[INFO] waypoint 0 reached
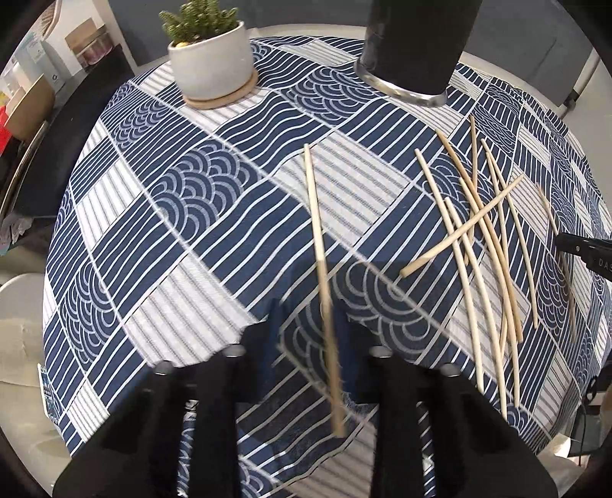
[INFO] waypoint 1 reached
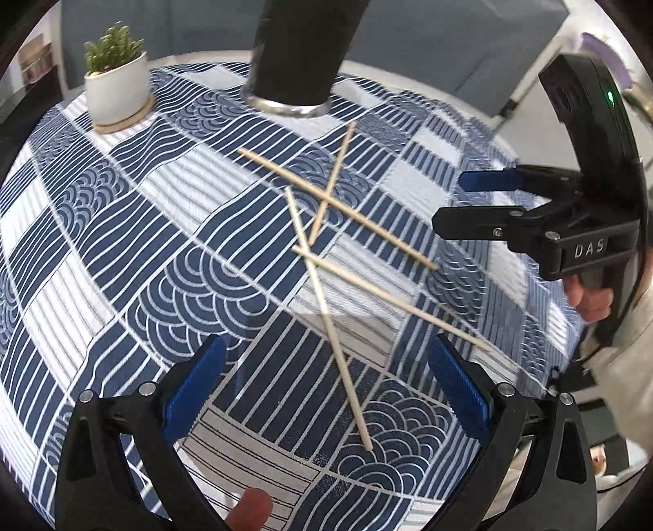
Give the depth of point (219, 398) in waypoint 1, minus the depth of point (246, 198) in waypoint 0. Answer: -3.7cm
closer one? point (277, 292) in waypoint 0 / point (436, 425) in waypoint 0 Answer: point (436, 425) in waypoint 0
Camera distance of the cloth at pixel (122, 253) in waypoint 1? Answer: approx. 12.7cm
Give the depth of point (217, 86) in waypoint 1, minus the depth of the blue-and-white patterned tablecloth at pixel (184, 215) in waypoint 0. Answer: 8.7cm
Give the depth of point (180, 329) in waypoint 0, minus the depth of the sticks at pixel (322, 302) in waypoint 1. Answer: -3.5cm
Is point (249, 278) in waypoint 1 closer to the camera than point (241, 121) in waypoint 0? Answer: yes
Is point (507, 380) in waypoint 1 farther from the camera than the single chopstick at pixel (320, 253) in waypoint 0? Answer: yes
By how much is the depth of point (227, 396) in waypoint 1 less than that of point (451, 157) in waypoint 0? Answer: 5.2cm
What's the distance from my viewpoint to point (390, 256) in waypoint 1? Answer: approx. 19.2cm
